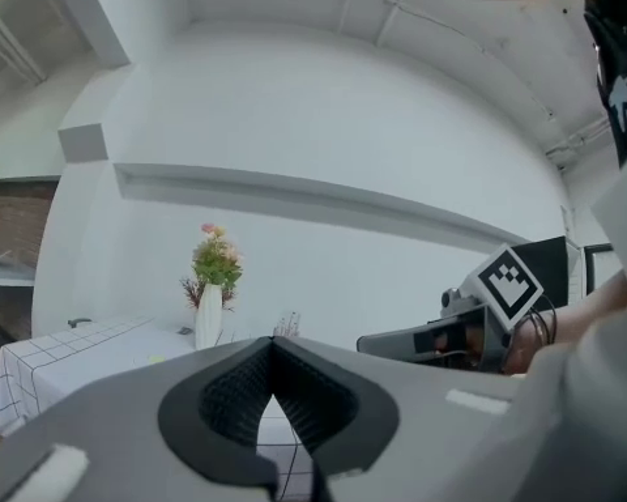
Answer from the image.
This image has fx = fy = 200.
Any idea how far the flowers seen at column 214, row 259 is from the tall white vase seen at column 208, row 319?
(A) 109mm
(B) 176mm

B

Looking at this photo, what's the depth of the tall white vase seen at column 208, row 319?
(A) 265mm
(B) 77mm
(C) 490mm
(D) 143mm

C

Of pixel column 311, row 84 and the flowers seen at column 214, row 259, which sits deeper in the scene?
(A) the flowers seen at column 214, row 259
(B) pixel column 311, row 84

B

